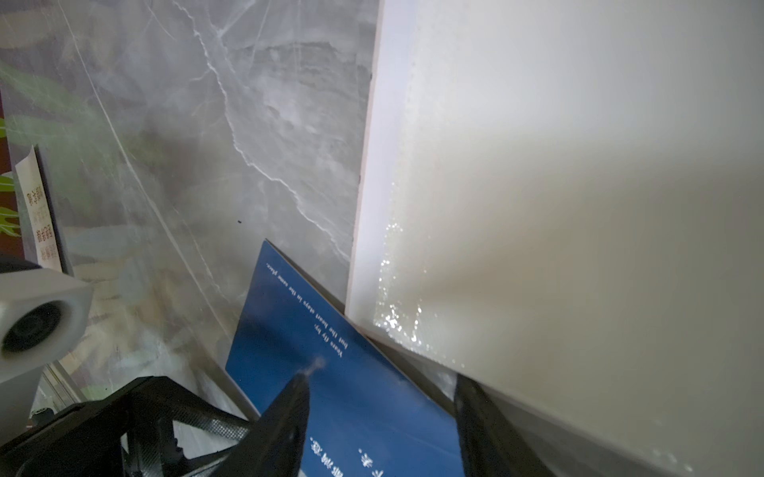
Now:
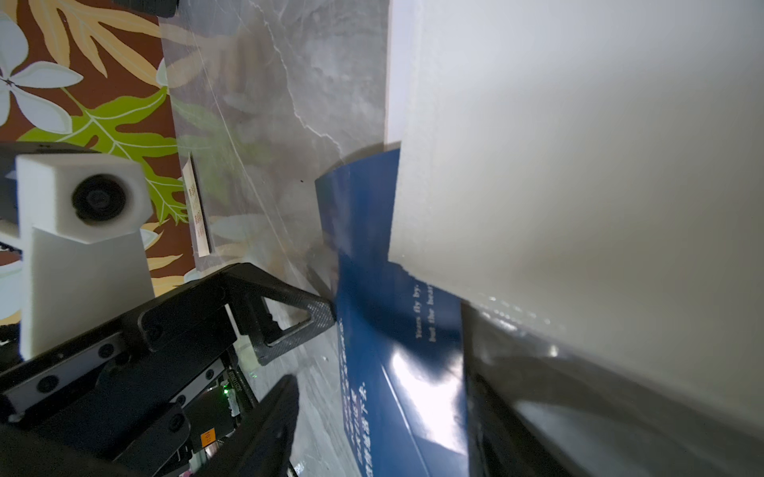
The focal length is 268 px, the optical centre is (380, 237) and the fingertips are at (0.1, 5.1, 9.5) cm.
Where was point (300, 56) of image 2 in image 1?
[248, 87]
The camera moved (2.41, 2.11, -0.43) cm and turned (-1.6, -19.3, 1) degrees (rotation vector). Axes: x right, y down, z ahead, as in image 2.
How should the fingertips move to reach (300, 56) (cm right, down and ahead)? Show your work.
In image 1: (248, 87)
Lens distortion: small
Corrected for the turn = (248, 87) rotated by (1.6, 19.3, -1) degrees = (344, 94)
Shift in x = 344 - 300 = 44 px
Pixels from centre = 344 - 380 = -36 px
Depth = (focal length · move right - pixels from centre · move ahead) / shift = (268 · 2.41 - (-36) · (-0.43)) / 44 = (645.88 - 15.48) / 44 = 630.4 / 44 = 14.3 cm
Right of the camera ≈ -4.3 cm
Down from the camera ≈ -9.0 cm
Offset = (right, down, depth) - fingertips = (-4.3, -9.0, 14.3) - (0.1, 5.1, 9.5) = (-4.4, -14.1, 4.8) cm
Would closing now pinch that exact spot? no
